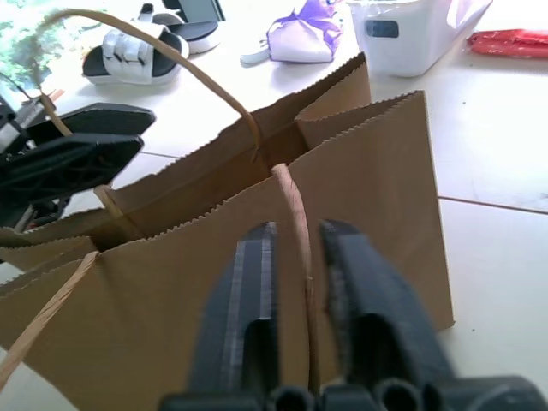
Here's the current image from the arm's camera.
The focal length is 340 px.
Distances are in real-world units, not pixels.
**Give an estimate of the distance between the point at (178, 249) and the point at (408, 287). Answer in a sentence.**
A straight line from the point at (178, 249) to the point at (408, 287) would be 0.080m long.

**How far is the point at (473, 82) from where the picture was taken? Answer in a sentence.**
In camera coordinates, the point at (473, 82) has a depth of 0.342m.

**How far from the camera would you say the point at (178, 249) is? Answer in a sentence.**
The distance between the lens and the point at (178, 249) is 0.120m.

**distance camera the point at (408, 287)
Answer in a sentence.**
The distance from the camera to the point at (408, 287) is 0.069m.

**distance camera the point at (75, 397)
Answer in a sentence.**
Measured from the camera, the point at (75, 397) is 0.144m away.

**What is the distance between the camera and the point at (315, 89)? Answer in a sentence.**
The range from the camera to the point at (315, 89) is 0.172m.

